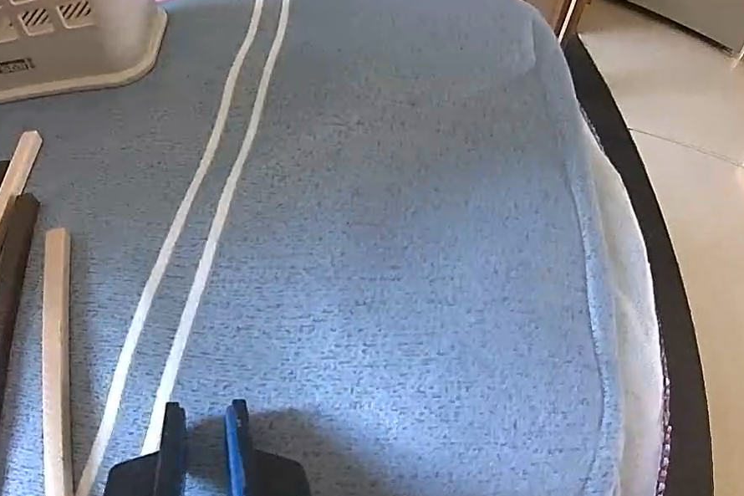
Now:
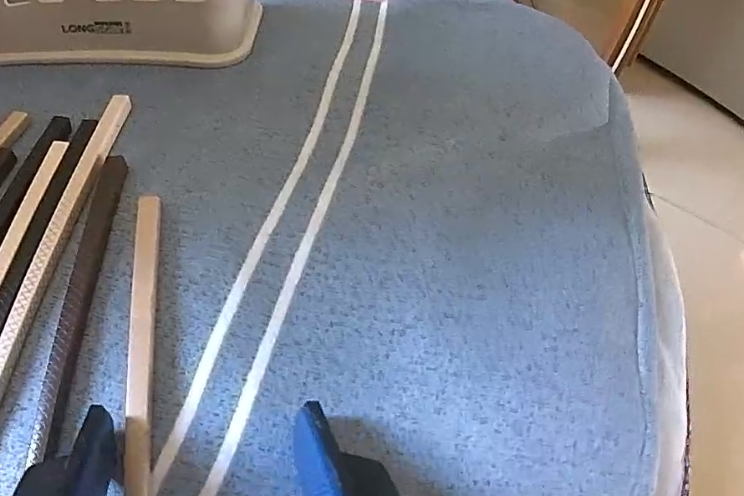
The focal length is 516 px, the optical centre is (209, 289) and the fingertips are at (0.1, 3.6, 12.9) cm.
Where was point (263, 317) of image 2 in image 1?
[169, 331]
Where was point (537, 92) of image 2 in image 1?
[450, 50]
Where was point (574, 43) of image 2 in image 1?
out of view
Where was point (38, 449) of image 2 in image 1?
out of view
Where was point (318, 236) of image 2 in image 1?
[220, 241]
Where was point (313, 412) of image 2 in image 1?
[237, 410]
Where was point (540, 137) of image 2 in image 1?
[457, 97]
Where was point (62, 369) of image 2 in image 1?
out of view
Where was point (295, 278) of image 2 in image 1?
[200, 288]
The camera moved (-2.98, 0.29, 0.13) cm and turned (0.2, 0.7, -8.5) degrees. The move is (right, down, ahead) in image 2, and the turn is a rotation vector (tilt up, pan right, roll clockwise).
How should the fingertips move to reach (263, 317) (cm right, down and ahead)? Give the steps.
In image 1: (169, 331)
Lens distortion: small
Without the rotation = (169, 331) rotated by (-0.2, -0.7, 8.5) degrees = (157, 326)
Shift in x = 157 − 263 = -106 px
Pixels from centre = 157 − 209 = -52 px
Depth = (focal length × move right − pixels from centre × move ahead) ÷ shift = (516 × (-2.98) − (-52) × 0.13) ÷ (-106) = (-1537.68 − (-6.76)) ÷ (-106) = -1530.92 ÷ (-106) = 14.4 cm
Right of the camera = (x − centre x) × depth ÷ focal length = (263 − 209) × 14.4 ÷ 516 = 1.5 cm
Down from the camera = (y − centre y) × depth ÷ focal length = (317 − 289) × 14.4 ÷ 516 = 0.8 cm
From the fingertips = (right, down, depth) − fingertips = (1.5, 0.8, 14.4) − (0.1, 3.6, 12.9) = (1.4, -2.8, 1.5) cm
Would the fingertips close on that exact spot? no
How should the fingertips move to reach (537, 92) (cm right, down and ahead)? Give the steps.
In image 1: (450, 50)
Lens distortion: too large to triangulate
Estimated depth ≈ 16.6 cm
Right of the camera ≈ 13.3 cm
Down from the camera ≈ -7.9 cm
From the fingertips = (right, down, depth) − fingertips = (13.3, -7.9, 16.6) − (0.1, 3.6, 12.9) = (13.2, -11.5, 3.7) cm
Would the fingertips close on that exact spot? no
